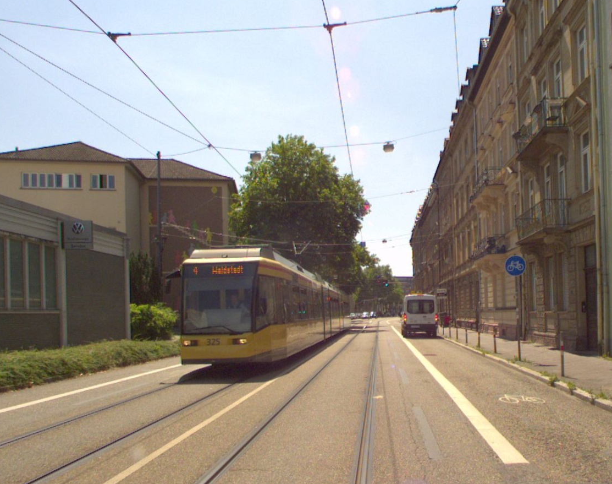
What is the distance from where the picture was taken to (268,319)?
47.1ft

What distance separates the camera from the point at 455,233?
1729 inches

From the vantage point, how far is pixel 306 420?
7.60m

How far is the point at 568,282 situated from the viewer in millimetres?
17100

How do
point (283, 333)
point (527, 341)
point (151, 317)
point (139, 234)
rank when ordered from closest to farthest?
point (283, 333) → point (527, 341) → point (151, 317) → point (139, 234)

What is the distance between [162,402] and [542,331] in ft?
51.2

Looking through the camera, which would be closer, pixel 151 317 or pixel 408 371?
pixel 408 371

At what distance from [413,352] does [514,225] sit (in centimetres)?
946

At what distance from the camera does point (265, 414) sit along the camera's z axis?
8.16 meters

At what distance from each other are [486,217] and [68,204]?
32.9 metres

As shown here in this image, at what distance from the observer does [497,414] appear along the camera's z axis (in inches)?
287

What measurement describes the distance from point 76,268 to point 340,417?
20886 mm

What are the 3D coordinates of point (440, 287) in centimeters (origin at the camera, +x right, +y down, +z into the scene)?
(1423, 461, 5358)

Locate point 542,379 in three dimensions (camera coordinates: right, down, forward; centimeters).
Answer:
(524, 296, 1083)

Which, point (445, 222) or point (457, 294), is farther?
point (445, 222)

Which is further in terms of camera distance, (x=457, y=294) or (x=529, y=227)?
(x=457, y=294)

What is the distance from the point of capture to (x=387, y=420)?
716 centimetres

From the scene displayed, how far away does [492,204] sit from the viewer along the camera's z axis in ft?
91.7

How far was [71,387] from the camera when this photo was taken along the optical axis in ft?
42.3

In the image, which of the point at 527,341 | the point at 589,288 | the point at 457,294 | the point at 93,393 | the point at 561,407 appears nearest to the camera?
the point at 561,407

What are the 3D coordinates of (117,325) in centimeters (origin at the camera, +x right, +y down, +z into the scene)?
(-947, 441, 2895)

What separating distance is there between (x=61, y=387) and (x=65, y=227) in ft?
42.7

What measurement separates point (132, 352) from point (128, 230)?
99.0 ft
